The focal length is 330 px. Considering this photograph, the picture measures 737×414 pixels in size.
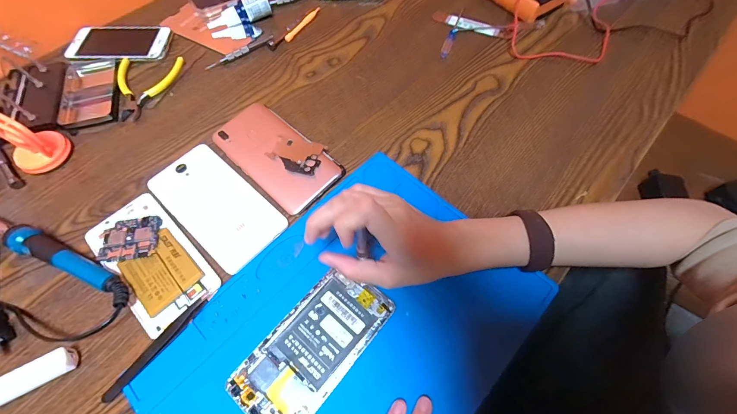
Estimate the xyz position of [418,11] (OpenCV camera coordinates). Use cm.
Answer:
(7.7, -30.1, 50.6)

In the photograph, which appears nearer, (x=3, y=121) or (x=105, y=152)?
(x=3, y=121)

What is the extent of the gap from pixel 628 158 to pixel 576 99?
0.094m

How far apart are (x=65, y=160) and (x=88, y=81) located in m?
0.142

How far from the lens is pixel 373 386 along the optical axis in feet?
0.885

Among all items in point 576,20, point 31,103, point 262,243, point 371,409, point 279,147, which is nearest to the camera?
point 371,409

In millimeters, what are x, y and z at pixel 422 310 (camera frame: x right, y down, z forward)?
(48, 93, 293)

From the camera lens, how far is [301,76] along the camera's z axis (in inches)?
17.40

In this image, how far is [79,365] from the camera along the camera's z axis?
0.283m

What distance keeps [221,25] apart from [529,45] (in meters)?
0.448

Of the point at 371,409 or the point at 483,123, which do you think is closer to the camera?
the point at 371,409

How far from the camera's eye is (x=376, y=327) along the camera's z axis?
288mm

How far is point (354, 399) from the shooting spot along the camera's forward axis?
265mm

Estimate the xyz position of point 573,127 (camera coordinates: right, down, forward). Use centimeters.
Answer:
(24.9, -9.7, 39.9)

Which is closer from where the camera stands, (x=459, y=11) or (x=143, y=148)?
(x=143, y=148)

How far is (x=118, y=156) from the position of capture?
1.278 feet

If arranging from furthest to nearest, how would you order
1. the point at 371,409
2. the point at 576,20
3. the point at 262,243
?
the point at 576,20, the point at 262,243, the point at 371,409

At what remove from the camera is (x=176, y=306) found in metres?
0.301

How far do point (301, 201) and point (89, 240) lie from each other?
0.705 ft

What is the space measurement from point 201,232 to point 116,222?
0.095 metres

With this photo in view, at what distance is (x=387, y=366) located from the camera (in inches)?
10.89

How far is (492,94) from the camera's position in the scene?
42.5 centimetres

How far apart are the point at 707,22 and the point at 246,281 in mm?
703
